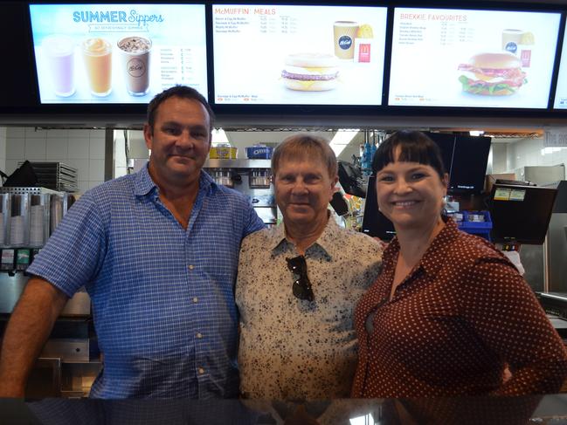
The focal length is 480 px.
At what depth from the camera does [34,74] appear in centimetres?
276

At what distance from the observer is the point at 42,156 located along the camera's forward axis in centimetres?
715

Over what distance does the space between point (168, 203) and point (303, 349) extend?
0.71 m

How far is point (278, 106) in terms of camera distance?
2.79 metres

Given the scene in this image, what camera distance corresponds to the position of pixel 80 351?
2.81 m

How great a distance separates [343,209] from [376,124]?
901 mm

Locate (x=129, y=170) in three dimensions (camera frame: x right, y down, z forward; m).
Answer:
(-1.45, -0.40, 4.50)

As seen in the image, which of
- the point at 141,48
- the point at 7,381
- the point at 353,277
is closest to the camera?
the point at 7,381

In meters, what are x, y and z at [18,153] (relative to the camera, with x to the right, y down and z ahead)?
(-3.94, -0.88, 7.10)

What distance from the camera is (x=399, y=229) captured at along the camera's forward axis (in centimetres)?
146

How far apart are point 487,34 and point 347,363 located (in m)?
2.21

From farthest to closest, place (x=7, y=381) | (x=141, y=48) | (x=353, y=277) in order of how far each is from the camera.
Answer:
(x=141, y=48) → (x=353, y=277) → (x=7, y=381)

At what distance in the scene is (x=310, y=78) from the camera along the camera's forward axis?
277 centimetres

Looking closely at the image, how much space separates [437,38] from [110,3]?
1894mm

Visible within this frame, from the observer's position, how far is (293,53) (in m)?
2.77

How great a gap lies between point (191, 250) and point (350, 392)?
0.72m

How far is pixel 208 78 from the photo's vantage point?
277 cm

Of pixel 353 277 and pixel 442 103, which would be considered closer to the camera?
pixel 353 277

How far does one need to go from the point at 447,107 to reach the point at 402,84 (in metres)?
0.31

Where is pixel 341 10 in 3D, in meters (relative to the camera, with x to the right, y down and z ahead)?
(0.33, -1.16, 2.75)

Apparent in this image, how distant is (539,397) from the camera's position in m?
0.76

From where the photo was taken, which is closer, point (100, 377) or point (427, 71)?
point (100, 377)
